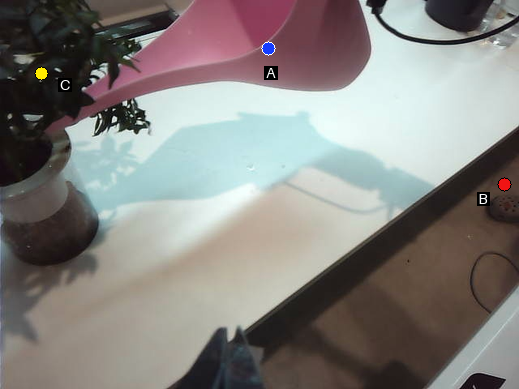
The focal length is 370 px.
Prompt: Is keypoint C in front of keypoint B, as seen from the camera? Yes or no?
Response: yes

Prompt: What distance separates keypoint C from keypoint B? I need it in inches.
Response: roughly 70.5 inches

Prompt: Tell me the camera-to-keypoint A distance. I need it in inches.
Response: 12.7 inches from the camera.

